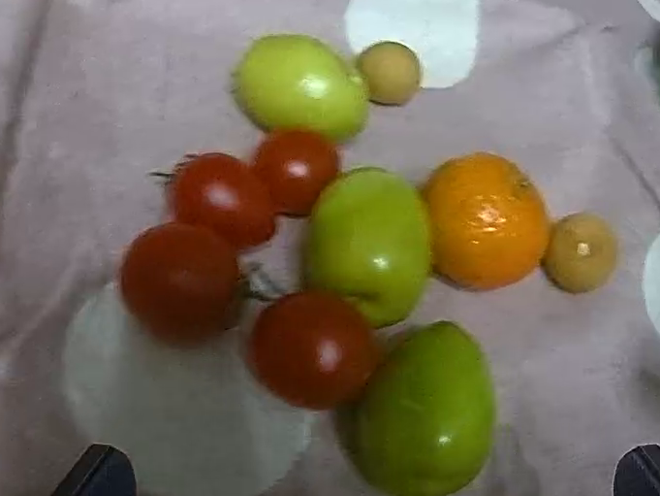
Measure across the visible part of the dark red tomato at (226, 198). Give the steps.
Actual size ≈ 3.1 cm
Endpoints: (174, 172), (274, 223)
Apparent size = √((274 − 174)² + (223 − 172)²) = 112 px
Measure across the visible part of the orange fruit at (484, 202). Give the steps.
Actual size ≈ 4.2 cm
Endpoints: (477, 153), (498, 286)
Apparent size = √((498 − 477)² + (286 − 153)²) = 135 px
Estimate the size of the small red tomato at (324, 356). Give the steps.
Actual size ≈ 2.9 cm
Endpoints: (259, 317), (366, 381)
Apparent size = √((366 − 259)² + (381 − 317)²) = 125 px
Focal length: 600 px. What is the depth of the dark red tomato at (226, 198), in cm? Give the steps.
Distance from the camera = focal length × actual size ÷ apparent size = 600 × 3.1 ÷ 112 = 16.6 cm
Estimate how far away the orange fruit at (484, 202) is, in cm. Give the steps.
Distance from the camera = focal length × actual size ÷ apparent size = 600 × 4.2 ÷ 135 = 18.7 cm
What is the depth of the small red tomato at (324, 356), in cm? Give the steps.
Distance from the camera = focal length × actual size ÷ apparent size = 600 × 2.9 ÷ 125 = 13.9 cm
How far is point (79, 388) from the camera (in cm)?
12.6
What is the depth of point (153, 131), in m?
0.183
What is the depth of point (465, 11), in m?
0.269
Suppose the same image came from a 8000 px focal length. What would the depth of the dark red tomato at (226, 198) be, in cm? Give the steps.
Distance from the camera = focal length × actual size ÷ apparent size = 8000 × 3.1 ÷ 112 = 221.4 cm
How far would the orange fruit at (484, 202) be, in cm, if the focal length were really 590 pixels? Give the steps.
Distance from the camera = focal length × actual size ÷ apparent size = 590 × 4.2 ÷ 135 = 18.4 cm
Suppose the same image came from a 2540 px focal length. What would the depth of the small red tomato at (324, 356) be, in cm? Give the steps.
Distance from the camera = focal length × actual size ÷ apparent size = 2540 × 2.9 ÷ 125 = 58.9 cm
